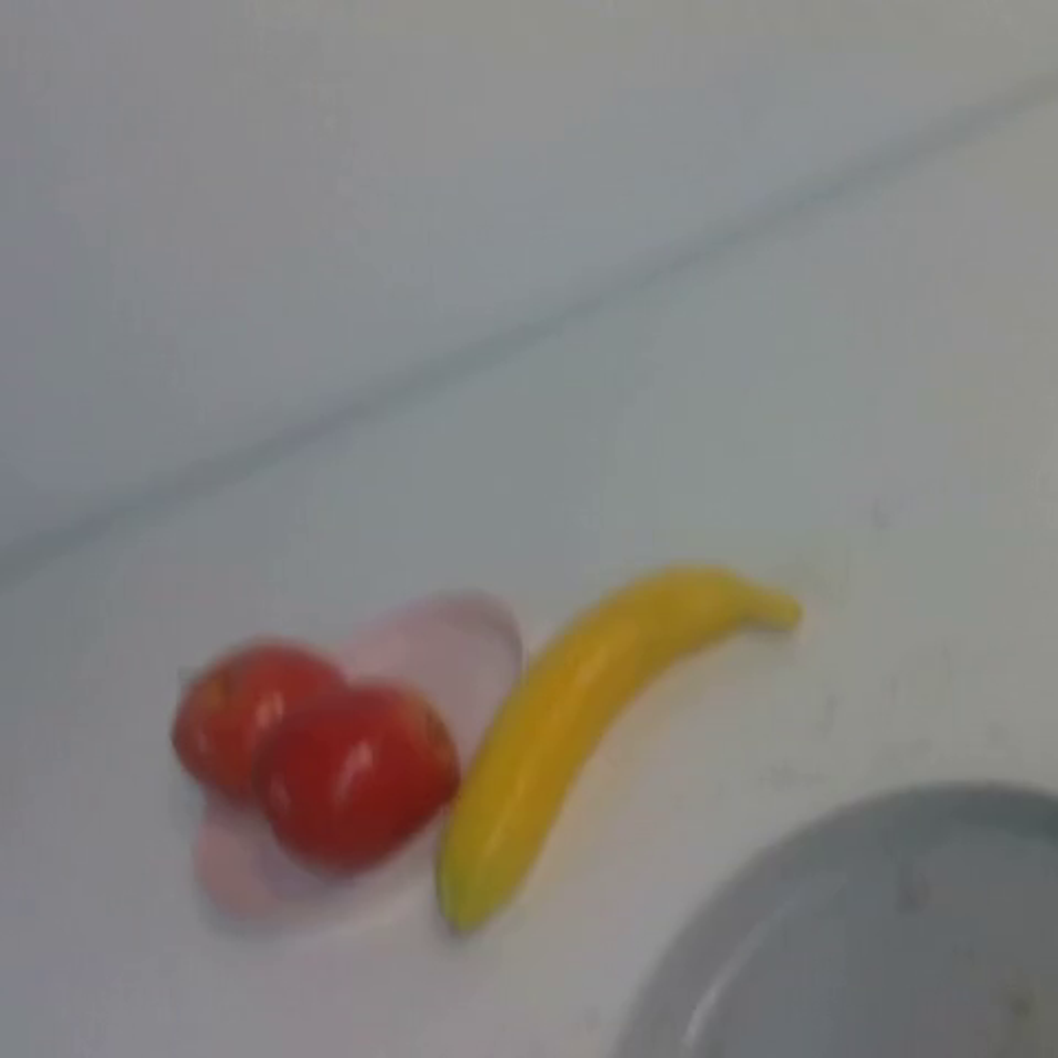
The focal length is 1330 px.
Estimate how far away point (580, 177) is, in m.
0.799
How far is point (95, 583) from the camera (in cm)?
102.0
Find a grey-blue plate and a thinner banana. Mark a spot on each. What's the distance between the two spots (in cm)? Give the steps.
Grey-blue plate: at (882, 948), depth ≈ 41.5 cm
Thinner banana: at (578, 717), depth ≈ 53.1 cm
Difference across the image ≈ 12.0 cm
Depth difference = 53.1 − 41.5 = 11.6 cm
Total distance = √(difference across the image² + depth difference²) = √(12.0² + 11.6²) = 16.7 cm
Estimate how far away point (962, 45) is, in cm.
73.1
